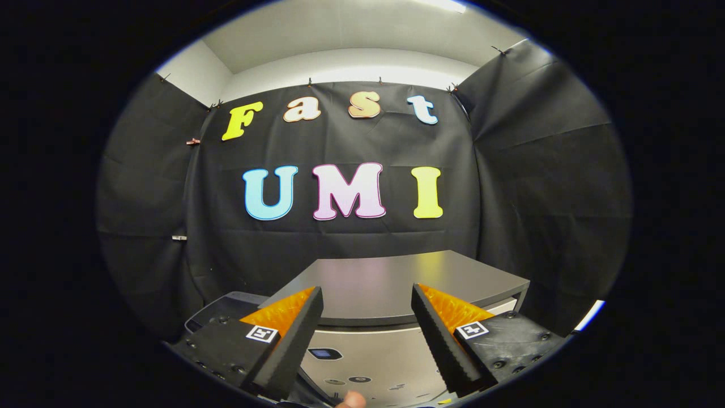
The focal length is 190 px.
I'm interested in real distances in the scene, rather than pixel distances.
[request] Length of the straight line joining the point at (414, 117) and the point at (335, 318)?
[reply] Best guess: 117.9 centimeters.
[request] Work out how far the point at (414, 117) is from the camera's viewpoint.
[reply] It's roughly 97.9 centimeters from the lens.
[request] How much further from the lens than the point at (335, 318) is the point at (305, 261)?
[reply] by 67.9 centimeters
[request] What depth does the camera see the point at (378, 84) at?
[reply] Maybe 98.8 centimeters.
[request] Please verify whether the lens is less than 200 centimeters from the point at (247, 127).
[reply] yes
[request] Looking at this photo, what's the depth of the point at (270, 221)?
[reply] Somewhere near 86.3 centimeters.
